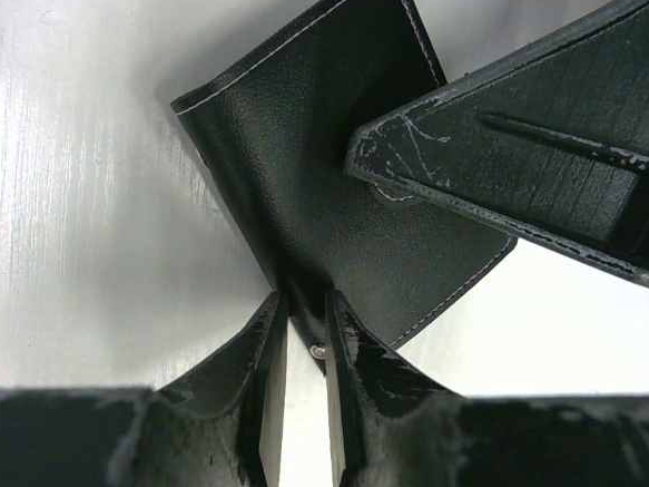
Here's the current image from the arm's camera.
### From the point at (x=227, y=148), how far is the point at (x=464, y=341), in metres?
0.129 metres

### How long would a straight line from the point at (x=477, y=375) to the point at (x=168, y=158) be, in metres?
0.156 metres

### How far is the point at (x=75, y=144) from me, looking through this camera, in metres?
0.118 metres

